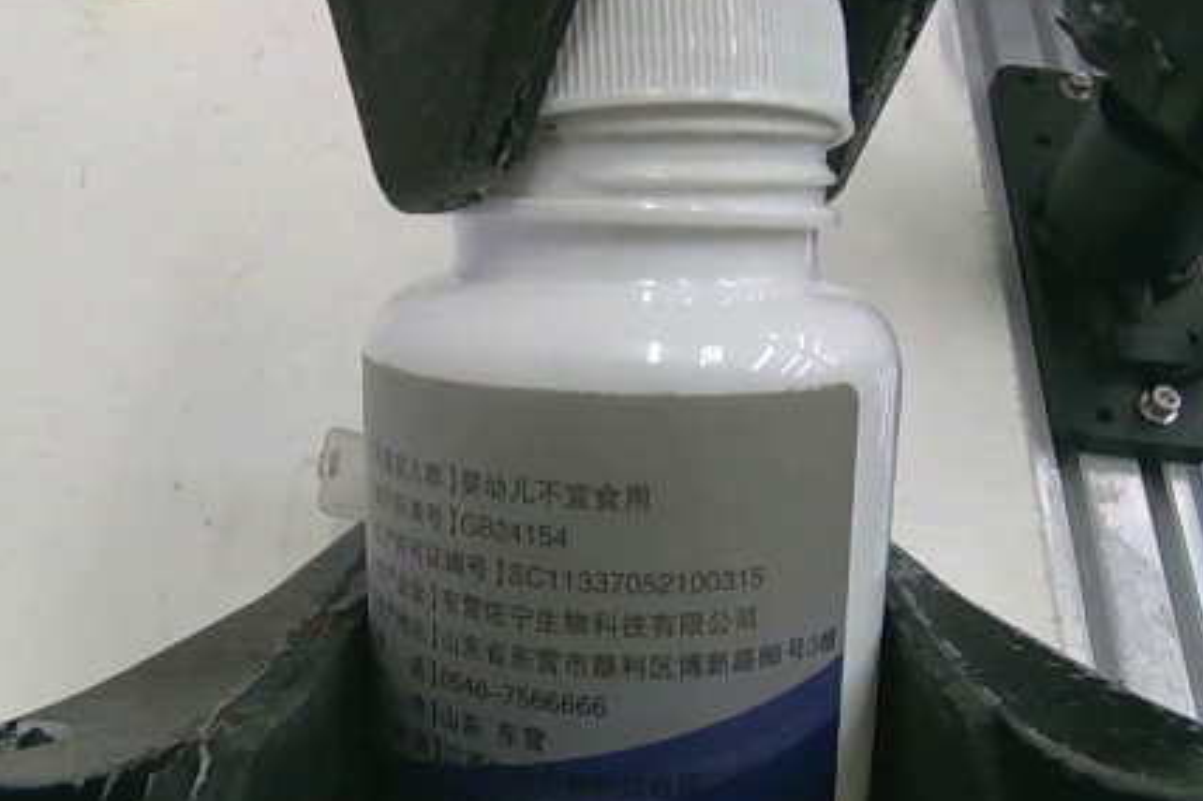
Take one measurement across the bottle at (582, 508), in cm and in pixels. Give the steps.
Real size ~ 4.5 cm
Edges: (369, 508), (889, 508)
Size in the image = 889 - 369 = 520 px
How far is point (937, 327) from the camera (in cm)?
40.3
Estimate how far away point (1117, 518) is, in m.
0.36
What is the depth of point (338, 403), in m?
0.36
